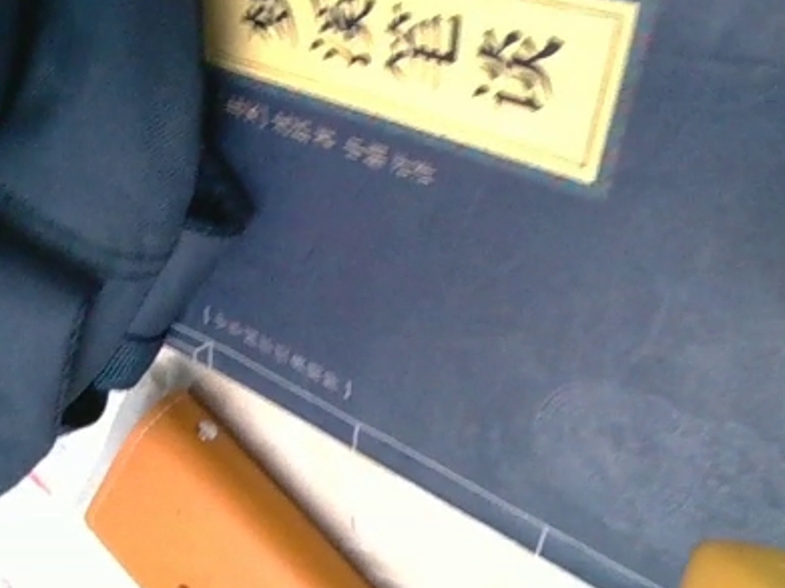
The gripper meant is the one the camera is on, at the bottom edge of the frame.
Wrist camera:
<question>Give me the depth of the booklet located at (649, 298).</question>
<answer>Its depth is about 0.140 m.</answer>
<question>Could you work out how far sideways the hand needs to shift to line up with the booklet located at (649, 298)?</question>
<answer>0.064 m to the right, more or less.</answer>
